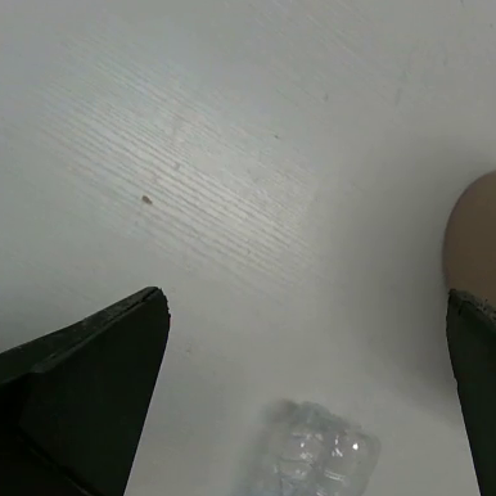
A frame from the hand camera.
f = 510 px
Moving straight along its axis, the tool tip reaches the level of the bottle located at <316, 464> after 3.1 centimeters.
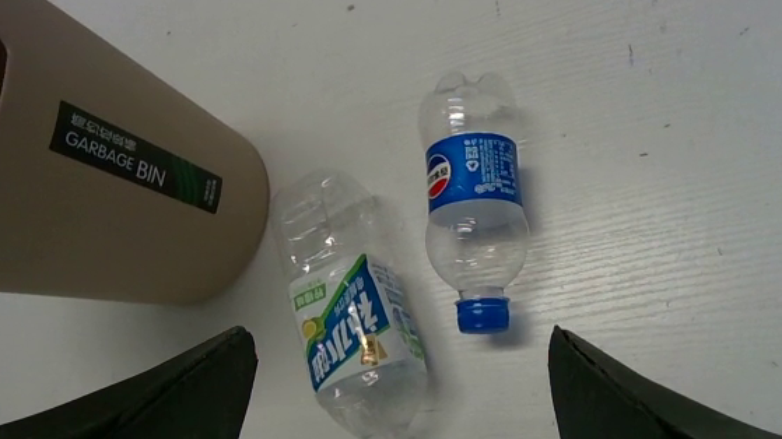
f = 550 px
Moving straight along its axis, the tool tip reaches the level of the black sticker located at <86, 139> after 16.0 centimeters.
